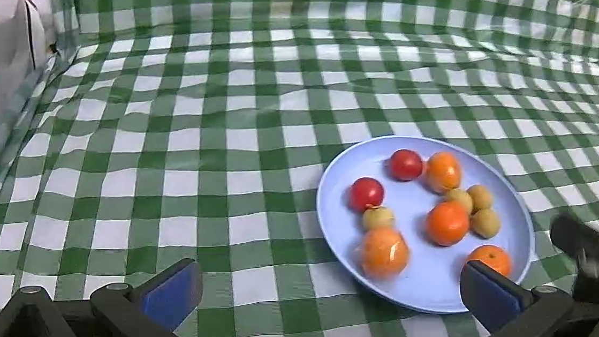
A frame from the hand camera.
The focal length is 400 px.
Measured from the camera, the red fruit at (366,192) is 35.0 cm away.
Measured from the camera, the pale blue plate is 31.0 cm away.
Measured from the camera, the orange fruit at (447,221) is 33.0 cm away.
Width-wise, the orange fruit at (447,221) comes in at 4.0 cm.
